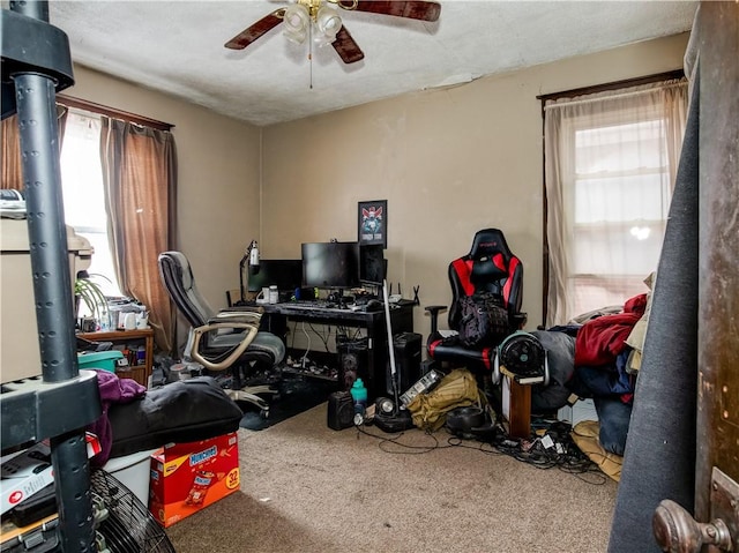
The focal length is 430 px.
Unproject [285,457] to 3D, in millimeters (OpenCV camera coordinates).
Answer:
(-467, 1011, 2395)

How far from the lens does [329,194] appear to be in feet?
14.6

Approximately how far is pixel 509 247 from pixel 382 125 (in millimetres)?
1683

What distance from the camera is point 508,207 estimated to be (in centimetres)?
351

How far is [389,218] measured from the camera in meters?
4.09

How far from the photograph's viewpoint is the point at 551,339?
2516 mm

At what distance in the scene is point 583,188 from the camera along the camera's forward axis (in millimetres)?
3211

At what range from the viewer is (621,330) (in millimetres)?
2182

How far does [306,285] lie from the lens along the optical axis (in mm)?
4023

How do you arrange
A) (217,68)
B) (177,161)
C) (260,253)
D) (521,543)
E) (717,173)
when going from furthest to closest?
(260,253) > (177,161) > (217,68) > (521,543) > (717,173)

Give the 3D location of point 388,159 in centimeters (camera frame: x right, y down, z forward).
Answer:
(18, -111, 407)

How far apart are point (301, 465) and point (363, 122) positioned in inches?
125

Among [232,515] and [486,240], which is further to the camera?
[486,240]

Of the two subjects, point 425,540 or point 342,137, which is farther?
point 342,137

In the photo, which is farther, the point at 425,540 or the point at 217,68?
the point at 217,68

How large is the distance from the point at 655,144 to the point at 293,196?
3.28 m

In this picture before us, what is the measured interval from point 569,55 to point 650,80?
587 millimetres

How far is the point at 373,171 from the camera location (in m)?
4.16

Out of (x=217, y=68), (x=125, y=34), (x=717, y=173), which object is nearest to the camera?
(x=717, y=173)

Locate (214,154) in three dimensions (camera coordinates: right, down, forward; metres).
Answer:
(-1.58, -1.25, 4.38)

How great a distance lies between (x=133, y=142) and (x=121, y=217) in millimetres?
655

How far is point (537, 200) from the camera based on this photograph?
340cm

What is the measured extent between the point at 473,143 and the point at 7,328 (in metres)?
3.59
